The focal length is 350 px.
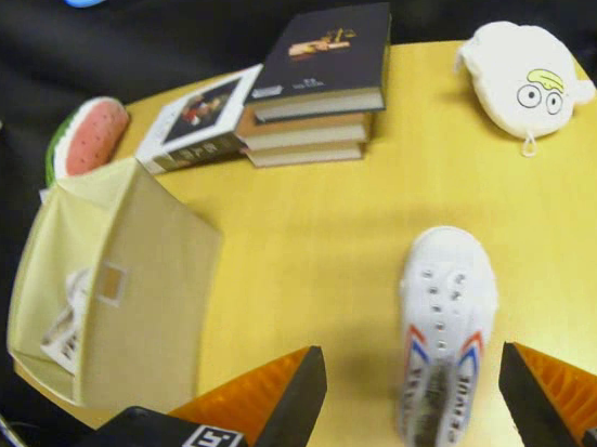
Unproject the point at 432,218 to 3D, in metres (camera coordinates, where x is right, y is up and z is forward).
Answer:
(0.147, 0.007, 0.372)

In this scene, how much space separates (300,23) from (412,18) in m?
0.269

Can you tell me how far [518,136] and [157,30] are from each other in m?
0.809

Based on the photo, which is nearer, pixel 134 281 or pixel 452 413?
pixel 452 413

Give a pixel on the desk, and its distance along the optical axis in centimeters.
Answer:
(578, 245), 28.4 centimeters

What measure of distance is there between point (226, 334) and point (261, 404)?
1.038 ft

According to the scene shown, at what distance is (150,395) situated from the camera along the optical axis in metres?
0.305

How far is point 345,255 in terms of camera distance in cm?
39.3

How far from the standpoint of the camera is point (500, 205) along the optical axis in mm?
346

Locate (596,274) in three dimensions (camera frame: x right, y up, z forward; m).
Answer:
(0.291, -0.064, 0.261)

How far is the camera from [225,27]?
0.673 metres

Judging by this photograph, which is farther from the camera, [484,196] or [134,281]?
[484,196]

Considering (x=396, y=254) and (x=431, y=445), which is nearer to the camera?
(x=431, y=445)

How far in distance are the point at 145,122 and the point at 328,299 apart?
0.645 metres

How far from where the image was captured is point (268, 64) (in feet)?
1.467

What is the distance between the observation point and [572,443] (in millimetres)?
54

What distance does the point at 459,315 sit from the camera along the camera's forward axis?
0.864 feet

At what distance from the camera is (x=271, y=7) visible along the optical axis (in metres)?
0.620
